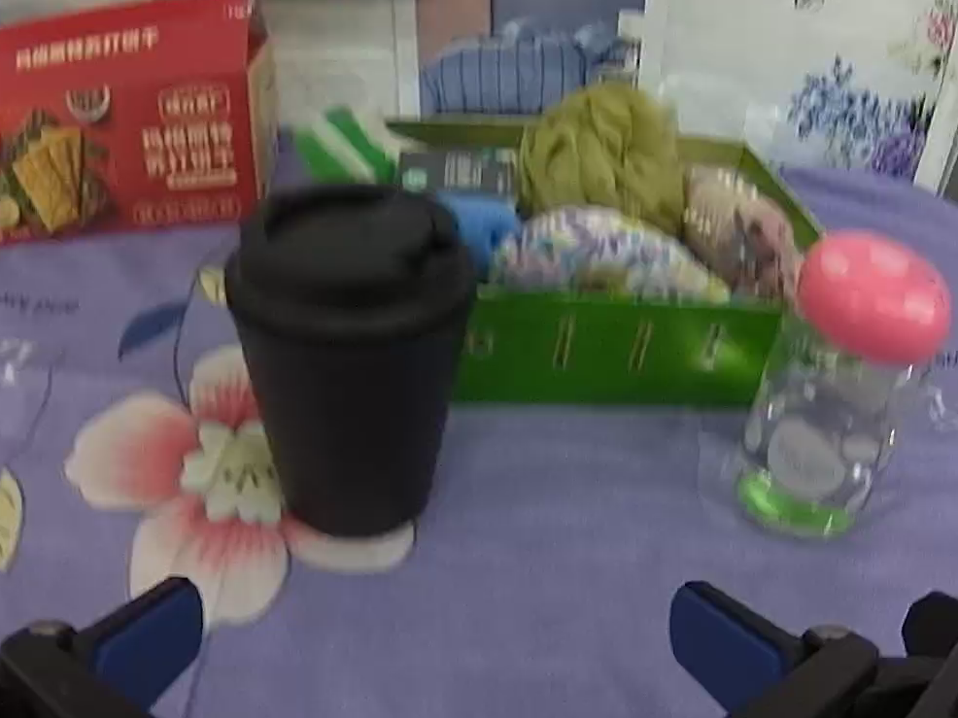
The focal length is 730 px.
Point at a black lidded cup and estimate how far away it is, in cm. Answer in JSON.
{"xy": [348, 357], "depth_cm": 21.8}
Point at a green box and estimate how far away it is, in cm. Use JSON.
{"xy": [615, 347], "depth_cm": 32.8}
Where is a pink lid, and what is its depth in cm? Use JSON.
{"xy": [874, 297], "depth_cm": 22.5}
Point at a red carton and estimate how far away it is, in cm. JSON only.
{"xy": [110, 123], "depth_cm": 41.4}
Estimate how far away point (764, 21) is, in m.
0.48
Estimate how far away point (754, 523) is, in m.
0.30
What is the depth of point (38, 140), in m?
0.41
